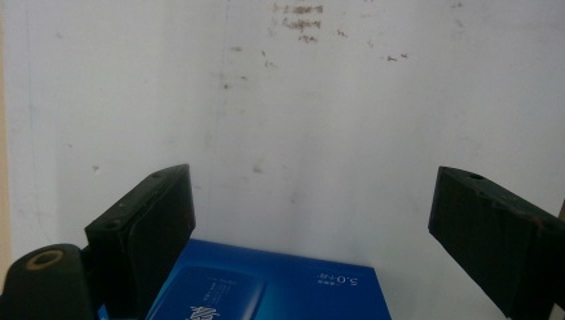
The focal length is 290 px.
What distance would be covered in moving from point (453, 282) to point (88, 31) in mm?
392

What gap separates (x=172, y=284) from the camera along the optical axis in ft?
0.67

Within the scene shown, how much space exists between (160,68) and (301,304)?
0.725 feet

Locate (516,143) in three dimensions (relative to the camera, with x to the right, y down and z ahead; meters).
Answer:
(0.189, -0.014, 0.232)

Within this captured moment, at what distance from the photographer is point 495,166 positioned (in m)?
0.24

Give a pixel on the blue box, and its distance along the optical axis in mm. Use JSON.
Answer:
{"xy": [267, 286], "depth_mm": 217}

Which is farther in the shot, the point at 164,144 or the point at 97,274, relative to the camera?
the point at 164,144

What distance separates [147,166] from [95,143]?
54 millimetres

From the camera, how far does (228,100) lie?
0.813 ft

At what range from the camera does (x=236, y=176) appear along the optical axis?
10.21 inches

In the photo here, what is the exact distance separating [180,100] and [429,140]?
21.4 centimetres

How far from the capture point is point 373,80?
0.766ft

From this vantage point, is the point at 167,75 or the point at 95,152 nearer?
the point at 167,75

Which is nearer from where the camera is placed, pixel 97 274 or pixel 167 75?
pixel 97 274

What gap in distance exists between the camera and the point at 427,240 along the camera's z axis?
254 millimetres

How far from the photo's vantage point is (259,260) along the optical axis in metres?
0.25

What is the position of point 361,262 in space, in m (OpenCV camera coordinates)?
(0.072, 0.092, 0.263)

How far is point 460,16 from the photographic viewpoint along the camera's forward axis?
219 mm
